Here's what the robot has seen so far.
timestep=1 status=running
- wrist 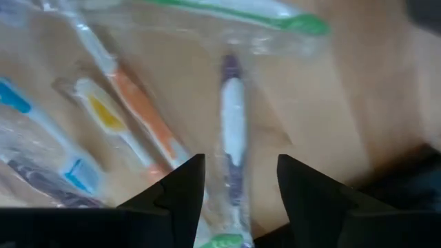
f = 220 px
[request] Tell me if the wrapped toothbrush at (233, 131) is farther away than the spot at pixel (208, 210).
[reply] no
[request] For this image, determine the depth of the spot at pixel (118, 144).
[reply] About 14 cm from the camera.
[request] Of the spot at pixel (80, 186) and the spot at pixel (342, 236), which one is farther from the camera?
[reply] The spot at pixel (80, 186) is more distant.
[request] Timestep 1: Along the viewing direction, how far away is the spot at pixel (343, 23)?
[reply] That's 11 cm.
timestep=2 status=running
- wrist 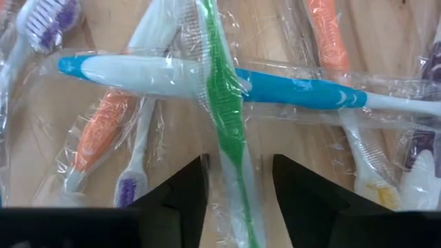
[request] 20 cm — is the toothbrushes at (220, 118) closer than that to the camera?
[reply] yes
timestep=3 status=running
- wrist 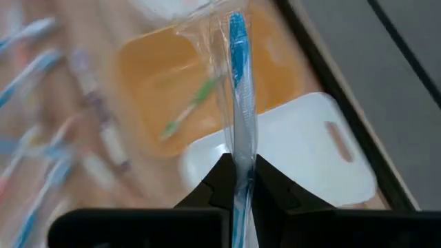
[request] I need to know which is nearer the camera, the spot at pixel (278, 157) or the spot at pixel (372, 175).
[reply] The spot at pixel (372, 175) is nearer the lens.
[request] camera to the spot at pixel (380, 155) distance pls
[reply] Roughly 34 cm.
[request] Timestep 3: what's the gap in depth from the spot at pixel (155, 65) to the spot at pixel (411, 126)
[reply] Approximately 83 cm.
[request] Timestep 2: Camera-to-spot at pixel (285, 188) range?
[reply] I'd say 9 cm.
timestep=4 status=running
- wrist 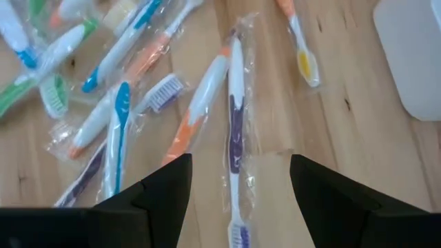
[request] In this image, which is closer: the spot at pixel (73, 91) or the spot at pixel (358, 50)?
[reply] I'd say the spot at pixel (73, 91).
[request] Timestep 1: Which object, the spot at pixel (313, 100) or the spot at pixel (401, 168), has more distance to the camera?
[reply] The spot at pixel (401, 168), by depth.
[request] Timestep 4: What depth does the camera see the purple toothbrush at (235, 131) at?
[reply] About 18 cm.
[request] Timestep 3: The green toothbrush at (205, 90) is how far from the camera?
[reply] 33 cm, roughly.
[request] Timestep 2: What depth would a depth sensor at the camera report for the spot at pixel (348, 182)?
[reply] The spot at pixel (348, 182) sits about 11 cm away.
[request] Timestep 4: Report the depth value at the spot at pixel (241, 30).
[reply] 19 cm from the camera.
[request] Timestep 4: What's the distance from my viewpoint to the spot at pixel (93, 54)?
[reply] Somewhere near 17 cm.
